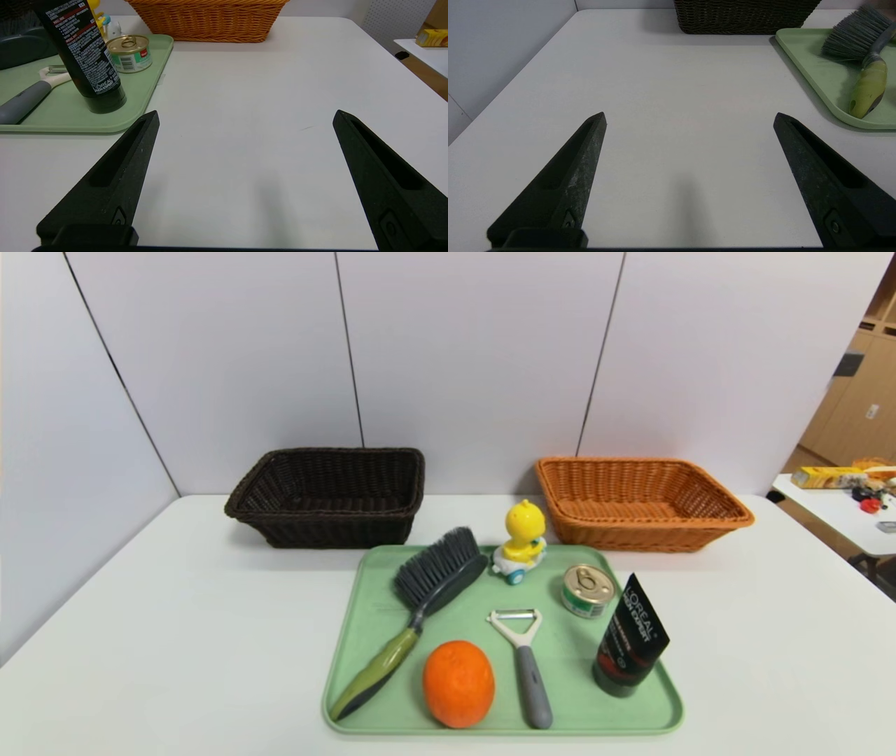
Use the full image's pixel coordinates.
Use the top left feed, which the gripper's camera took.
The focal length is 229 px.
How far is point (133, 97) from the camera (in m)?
0.303
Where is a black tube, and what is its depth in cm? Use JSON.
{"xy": [85, 52], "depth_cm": 23.0}
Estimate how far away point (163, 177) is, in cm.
21.0
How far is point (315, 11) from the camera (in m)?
0.558
